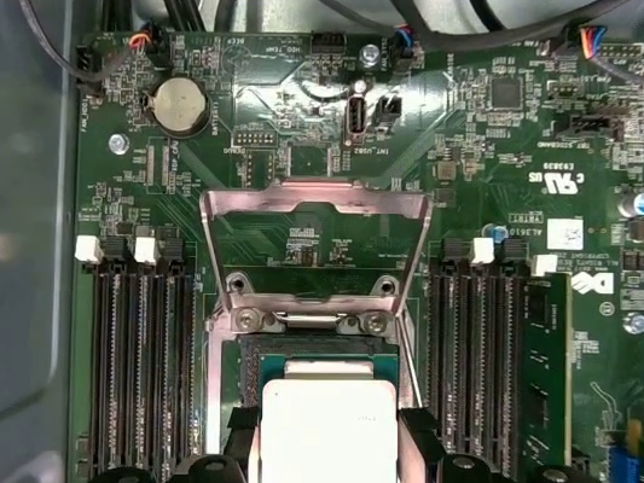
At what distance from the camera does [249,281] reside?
0.178m

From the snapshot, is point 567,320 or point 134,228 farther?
point 134,228

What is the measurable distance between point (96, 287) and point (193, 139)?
0.066 meters

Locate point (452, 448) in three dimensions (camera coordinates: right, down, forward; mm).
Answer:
(48, 76, 177)

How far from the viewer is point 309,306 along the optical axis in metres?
0.171

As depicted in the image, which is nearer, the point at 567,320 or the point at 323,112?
the point at 567,320

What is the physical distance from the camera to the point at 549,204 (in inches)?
7.18

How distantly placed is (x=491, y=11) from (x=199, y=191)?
0.432ft

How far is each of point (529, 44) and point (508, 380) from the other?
0.127m

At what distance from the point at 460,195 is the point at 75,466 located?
176 millimetres

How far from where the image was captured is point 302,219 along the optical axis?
17.9 centimetres

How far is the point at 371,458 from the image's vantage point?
0.147m

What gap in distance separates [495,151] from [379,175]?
0.045 m

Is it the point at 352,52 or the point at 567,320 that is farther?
the point at 352,52

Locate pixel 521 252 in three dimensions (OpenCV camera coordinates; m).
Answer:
(0.067, 0.004, 0.163)

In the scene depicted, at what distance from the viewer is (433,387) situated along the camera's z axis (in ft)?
0.582

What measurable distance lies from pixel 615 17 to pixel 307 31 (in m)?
0.126

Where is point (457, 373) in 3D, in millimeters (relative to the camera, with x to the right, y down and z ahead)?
(49, 48, 177)

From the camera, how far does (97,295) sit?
0.566 ft

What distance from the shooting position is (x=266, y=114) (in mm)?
180

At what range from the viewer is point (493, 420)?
0.177 metres
